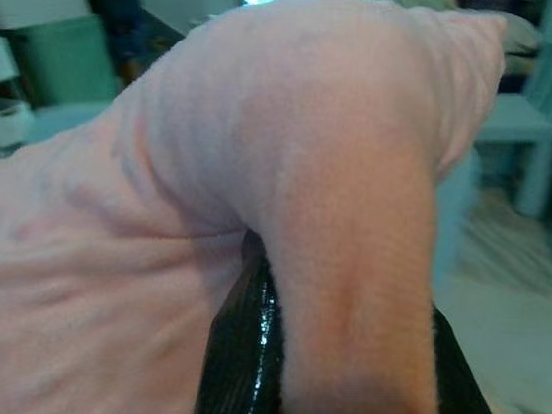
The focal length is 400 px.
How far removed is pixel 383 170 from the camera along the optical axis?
5.9cm

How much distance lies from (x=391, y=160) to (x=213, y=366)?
0.135 feet

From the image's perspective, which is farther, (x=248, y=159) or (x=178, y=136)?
(x=178, y=136)

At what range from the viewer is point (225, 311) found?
6.7cm

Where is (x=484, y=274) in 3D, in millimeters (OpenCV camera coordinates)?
(489, 158, 931)

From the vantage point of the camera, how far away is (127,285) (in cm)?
10.5

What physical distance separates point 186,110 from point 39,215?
6.2 centimetres

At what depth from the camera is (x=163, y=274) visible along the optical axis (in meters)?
0.106

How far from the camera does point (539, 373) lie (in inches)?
31.41

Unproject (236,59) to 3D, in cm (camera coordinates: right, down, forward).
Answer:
(-0.8, -3.0, 8.2)

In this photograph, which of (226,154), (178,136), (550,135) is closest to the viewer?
(226,154)

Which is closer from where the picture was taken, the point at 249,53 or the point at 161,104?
the point at 249,53

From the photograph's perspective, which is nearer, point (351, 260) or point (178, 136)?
point (351, 260)

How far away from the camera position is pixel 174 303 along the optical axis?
10.4 centimetres

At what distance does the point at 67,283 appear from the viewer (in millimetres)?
105

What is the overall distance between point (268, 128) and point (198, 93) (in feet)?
0.101

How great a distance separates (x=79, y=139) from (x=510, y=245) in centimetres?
108.7

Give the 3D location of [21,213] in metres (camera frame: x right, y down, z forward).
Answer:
(-0.079, 0.002, 0.124)

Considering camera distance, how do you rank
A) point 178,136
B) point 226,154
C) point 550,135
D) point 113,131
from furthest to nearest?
point 550,135 > point 113,131 > point 178,136 > point 226,154

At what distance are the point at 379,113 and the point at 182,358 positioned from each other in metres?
0.075

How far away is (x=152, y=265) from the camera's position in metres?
0.106

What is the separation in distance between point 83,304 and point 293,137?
75 mm

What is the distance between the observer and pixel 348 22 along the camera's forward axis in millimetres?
75
